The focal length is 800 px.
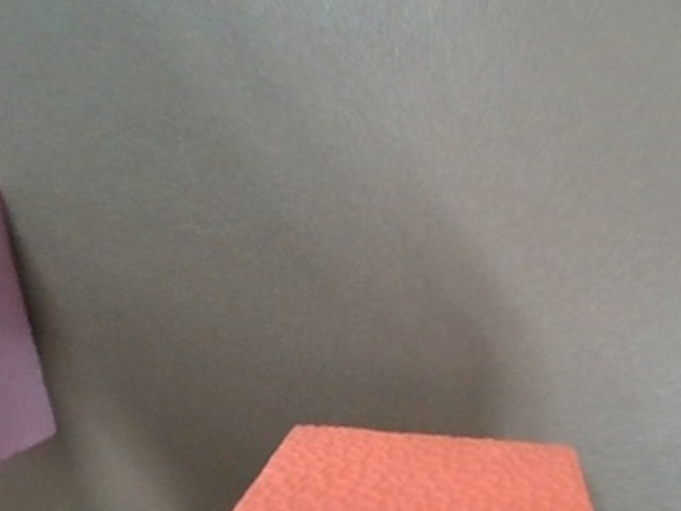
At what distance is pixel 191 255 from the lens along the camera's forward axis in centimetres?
20.4

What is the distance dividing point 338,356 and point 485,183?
5.6cm

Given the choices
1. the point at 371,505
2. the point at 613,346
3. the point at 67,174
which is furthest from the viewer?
the point at 67,174

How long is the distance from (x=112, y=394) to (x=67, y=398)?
0.01 metres

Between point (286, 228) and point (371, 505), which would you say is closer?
point (371, 505)

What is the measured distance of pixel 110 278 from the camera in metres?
0.21

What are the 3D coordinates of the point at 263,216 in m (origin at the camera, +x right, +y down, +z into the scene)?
(-0.018, -0.009, 0.201)

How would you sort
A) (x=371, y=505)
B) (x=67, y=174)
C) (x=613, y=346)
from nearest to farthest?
(x=371, y=505), (x=613, y=346), (x=67, y=174)

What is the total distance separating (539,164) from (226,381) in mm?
94

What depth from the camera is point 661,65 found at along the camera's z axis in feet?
0.60

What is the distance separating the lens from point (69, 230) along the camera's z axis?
8.24 inches

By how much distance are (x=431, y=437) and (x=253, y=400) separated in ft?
0.19

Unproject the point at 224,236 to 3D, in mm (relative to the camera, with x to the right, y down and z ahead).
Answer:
(-27, -4, 202)

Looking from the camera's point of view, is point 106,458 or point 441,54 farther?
point 106,458

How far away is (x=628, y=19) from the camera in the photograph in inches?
7.22

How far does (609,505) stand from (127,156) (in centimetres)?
14.7

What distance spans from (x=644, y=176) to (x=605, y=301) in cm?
3.1

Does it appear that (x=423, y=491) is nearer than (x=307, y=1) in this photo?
Yes

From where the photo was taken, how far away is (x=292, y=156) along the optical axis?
0.651 ft

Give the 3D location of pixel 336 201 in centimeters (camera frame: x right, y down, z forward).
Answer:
(0.0, -1.3, 19.7)

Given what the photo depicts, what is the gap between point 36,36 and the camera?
0.680 ft

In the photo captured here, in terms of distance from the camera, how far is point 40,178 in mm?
210

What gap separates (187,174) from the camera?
8.00 inches
